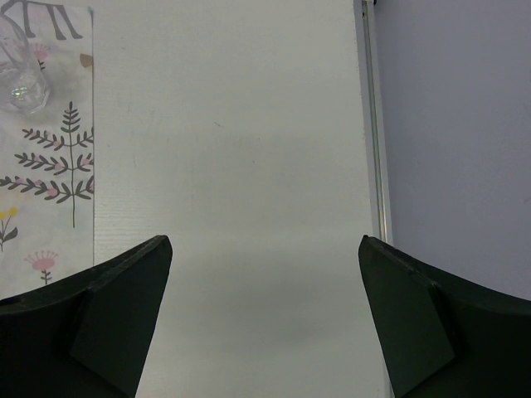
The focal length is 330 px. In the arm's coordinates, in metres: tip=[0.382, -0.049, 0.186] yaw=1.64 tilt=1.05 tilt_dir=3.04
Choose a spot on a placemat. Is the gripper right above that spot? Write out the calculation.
Placemat: at (46, 147)
Going straight down, the gripper lands at: (212, 249)
Gap right in the image: about -0.153 m
Gap up in the image: about 0.091 m
Image right, in the arm's axes = (cos(yaw), sin(yaw)) = (cos(1.64), sin(1.64)) = (-0.069, 0.998)
Image up, in the arm's axes = (-sin(yaw), cos(yaw)) = (-0.998, -0.069)
Move = gap right * image right + gap up * image up = -0.153 * (-0.069, 0.998) + 0.091 * (-0.998, -0.069) = (-0.080, -0.159) m
New position = tip + move = (0.382, -0.049) + (-0.080, -0.159) = (0.302, -0.208) m
Length of the move = sqrt((-0.080)^2 + (-0.159)^2) = 0.178 m
Lined up (within 0.02 m)? 0.178 >= 0.02, so no
